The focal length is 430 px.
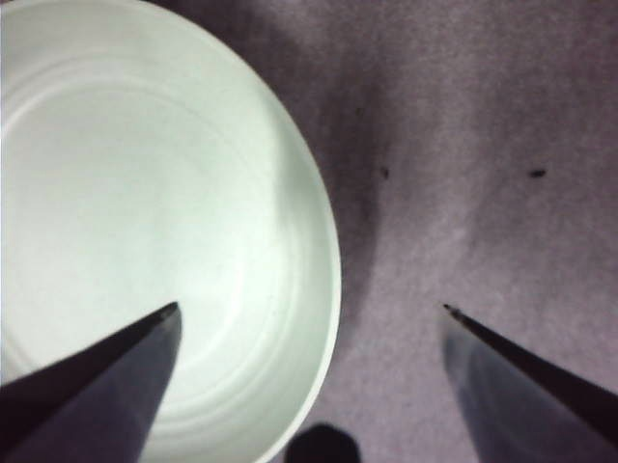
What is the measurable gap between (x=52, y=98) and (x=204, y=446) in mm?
170

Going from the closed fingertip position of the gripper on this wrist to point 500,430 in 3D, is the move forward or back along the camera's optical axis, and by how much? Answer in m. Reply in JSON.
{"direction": "back", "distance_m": 0.033}

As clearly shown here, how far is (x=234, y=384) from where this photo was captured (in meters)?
0.195

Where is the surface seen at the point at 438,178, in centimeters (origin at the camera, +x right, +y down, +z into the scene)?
(4.6, -1.9, 16.4)

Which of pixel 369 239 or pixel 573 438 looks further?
pixel 369 239

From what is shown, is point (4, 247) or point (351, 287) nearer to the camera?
point (351, 287)

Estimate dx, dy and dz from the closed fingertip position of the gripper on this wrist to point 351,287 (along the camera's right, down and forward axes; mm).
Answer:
(15, -2, 44)

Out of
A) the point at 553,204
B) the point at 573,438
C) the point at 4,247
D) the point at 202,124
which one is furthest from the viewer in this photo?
the point at 4,247

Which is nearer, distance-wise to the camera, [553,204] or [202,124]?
[553,204]

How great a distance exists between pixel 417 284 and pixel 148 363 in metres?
0.105

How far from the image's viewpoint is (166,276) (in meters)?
0.193

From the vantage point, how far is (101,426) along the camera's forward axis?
8.9cm

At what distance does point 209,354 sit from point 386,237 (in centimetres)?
9.5

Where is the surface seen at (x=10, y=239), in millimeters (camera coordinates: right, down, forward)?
(-144, 5, 205)

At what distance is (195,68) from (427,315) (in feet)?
0.444

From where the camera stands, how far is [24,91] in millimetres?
191

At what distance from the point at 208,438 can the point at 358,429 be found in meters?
0.071

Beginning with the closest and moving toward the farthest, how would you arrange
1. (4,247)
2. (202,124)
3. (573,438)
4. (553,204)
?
1. (573,438)
2. (553,204)
3. (202,124)
4. (4,247)

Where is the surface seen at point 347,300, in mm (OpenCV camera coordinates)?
(13, 29, 180)

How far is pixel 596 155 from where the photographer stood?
0.153 meters

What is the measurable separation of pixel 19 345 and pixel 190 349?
91 millimetres

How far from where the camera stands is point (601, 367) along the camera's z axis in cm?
16.4

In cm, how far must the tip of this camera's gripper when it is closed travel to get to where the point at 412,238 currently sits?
5.7

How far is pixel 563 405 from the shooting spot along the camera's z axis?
8.1 centimetres

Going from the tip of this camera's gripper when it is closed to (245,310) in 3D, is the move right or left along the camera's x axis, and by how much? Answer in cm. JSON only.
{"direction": "left", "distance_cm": 3.1}

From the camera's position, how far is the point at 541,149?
0.156 meters

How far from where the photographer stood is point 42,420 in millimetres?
71
